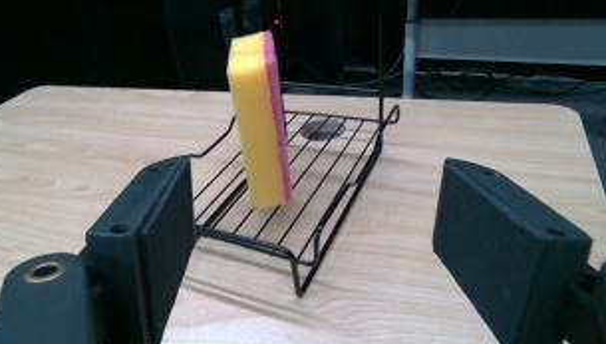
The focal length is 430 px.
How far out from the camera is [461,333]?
25.9cm

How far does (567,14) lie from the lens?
1629 millimetres

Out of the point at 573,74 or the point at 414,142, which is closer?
the point at 414,142

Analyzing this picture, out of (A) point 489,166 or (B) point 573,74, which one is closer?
(A) point 489,166

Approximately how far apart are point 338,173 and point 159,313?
340 mm

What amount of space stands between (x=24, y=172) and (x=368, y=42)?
1.623 m

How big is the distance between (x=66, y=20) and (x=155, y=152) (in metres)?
1.140

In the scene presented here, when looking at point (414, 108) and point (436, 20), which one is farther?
point (436, 20)

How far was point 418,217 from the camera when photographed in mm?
346

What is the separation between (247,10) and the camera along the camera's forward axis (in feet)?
6.241

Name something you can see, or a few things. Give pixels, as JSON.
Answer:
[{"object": "rack", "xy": [326, 223]}]

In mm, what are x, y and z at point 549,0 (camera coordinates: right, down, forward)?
(896, -624, 1617)

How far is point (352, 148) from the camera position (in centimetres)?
44.3

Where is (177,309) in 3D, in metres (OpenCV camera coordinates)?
(-0.087, 0.095, 0.294)

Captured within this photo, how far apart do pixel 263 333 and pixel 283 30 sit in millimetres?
1802

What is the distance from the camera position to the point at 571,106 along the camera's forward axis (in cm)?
169.5

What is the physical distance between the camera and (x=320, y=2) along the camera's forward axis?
166.3 cm

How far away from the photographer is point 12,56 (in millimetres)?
1185
